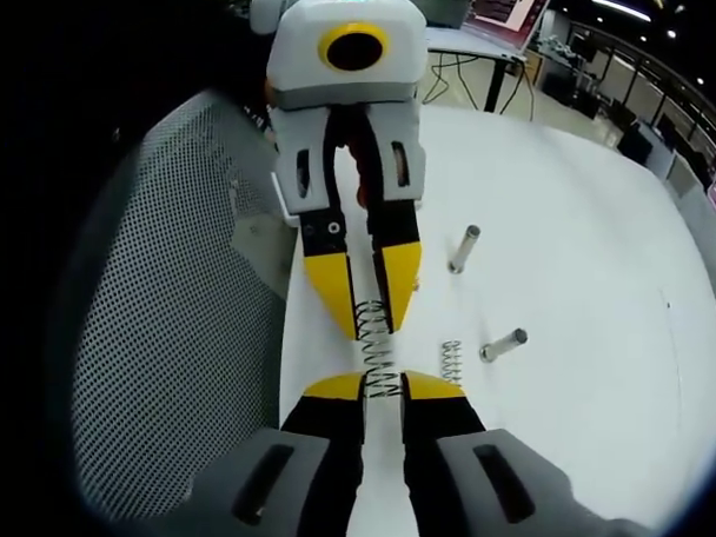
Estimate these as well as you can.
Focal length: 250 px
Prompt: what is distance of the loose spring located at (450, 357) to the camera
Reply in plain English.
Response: The camera's distance to the loose spring located at (450, 357) comes out to 188 mm.

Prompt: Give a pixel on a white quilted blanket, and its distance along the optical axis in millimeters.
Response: I don't see any white quilted blanket in this image.

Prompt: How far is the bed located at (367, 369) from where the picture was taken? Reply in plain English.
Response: I can't find the bed in this picture.

